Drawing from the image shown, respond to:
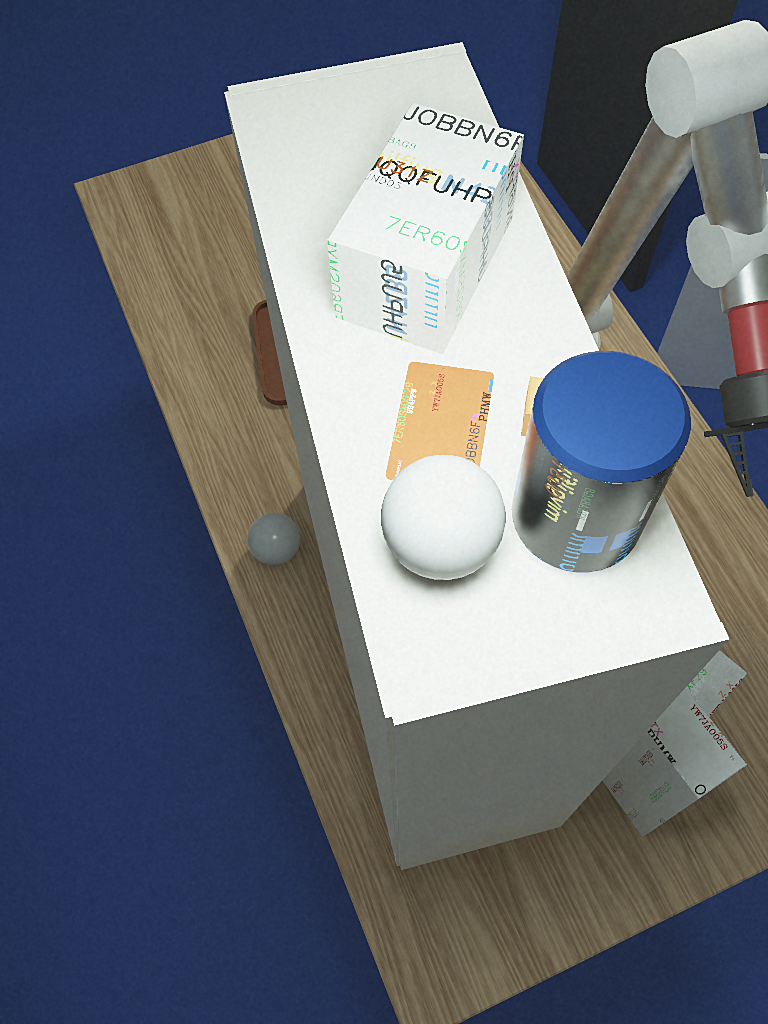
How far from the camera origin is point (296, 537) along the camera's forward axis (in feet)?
3.84

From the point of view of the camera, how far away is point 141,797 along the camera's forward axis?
1.98m

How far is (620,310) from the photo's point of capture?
1.38 metres

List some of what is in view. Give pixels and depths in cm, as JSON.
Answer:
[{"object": "ball", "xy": [443, 517], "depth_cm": 46.8}]

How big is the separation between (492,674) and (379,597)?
2.93 inches

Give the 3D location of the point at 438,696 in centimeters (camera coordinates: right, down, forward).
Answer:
(2.8, 9.6, 49.0)

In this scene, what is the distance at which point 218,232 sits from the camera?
4.826 feet

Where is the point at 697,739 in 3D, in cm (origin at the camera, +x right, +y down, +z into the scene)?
(29.0, 21.0, 86.7)

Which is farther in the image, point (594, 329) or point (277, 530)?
point (594, 329)

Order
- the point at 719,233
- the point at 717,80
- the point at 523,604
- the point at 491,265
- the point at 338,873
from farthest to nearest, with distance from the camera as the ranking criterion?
1. the point at 338,873
2. the point at 719,233
3. the point at 717,80
4. the point at 491,265
5. the point at 523,604

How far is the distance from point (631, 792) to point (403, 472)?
0.65m

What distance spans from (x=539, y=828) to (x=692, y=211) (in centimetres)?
219.6

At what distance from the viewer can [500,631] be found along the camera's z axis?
1.662 feet

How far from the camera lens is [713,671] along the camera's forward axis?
1.13 m

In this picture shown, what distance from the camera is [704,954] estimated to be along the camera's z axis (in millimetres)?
1817

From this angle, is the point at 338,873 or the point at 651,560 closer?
the point at 651,560

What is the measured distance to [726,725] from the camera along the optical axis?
109.9 cm

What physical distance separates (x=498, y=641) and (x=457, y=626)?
0.02m
